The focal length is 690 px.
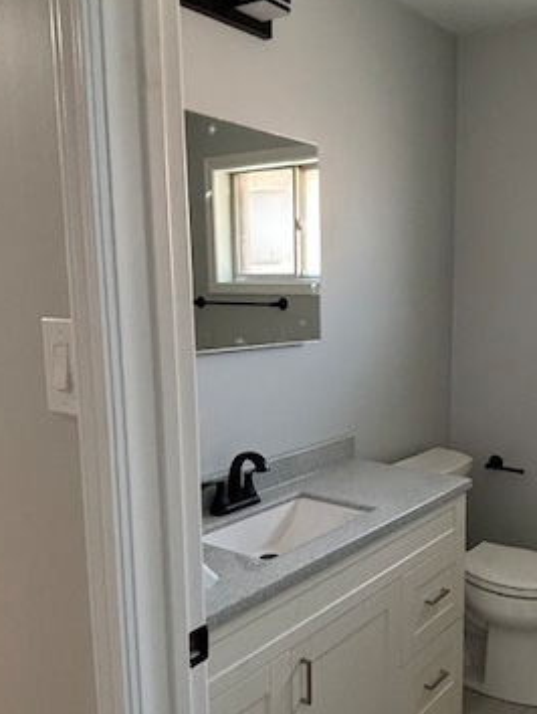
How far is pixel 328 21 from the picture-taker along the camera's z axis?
2.27 m

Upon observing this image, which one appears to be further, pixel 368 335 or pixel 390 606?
pixel 368 335

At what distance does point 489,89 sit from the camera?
2.70 meters

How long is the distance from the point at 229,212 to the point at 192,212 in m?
0.14

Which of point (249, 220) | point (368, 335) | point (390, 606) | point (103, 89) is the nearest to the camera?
point (103, 89)

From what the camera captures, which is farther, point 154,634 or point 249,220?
point 249,220

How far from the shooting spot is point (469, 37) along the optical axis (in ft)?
8.99

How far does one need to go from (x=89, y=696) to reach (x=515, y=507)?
2.16 metres

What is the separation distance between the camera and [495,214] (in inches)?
107

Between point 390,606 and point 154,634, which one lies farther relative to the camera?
point 390,606

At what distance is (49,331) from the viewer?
39.6 inches

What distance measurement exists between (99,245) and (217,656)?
33.0 inches

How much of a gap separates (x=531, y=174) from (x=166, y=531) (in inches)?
87.7

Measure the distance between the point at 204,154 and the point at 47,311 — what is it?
1.08 m

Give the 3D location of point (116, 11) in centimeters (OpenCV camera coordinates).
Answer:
(-17, -41, 89)

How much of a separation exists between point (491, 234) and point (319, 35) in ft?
3.38

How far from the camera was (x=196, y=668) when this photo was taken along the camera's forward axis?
3.39 feet

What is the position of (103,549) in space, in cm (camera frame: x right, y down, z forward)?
(-21, 26, 95)

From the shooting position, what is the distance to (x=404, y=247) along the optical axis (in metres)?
2.62

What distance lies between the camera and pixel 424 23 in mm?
2624

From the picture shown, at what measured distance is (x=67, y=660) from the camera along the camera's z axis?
42.5 inches

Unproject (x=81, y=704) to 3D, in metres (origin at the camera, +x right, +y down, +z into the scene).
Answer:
(-0.27, 0.52, 1.06)

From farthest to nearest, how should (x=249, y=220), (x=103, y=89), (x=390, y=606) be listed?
(x=249, y=220)
(x=390, y=606)
(x=103, y=89)
